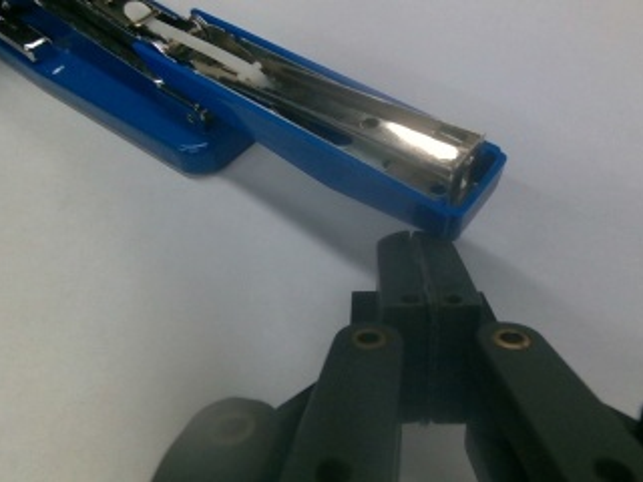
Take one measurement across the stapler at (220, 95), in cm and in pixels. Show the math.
Actual size ≈ 4.8 cm
Edges: (186, 173), (249, 32)
Size in pixels = √((249 − 186)² + (173 − 32)²) = 154 px
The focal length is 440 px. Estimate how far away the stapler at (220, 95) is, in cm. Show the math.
Distance = focal length × actual size ÷ size in pixels = 440 × 4.8 ÷ 154 = 13.7 cm
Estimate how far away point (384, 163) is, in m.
0.10
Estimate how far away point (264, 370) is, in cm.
11.0
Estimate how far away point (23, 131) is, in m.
0.15
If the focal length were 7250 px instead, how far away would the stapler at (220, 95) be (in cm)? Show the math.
Distance = focal length × actual size ÷ size in pixels = 7250 × 4.8 ÷ 154 = 226.0 cm
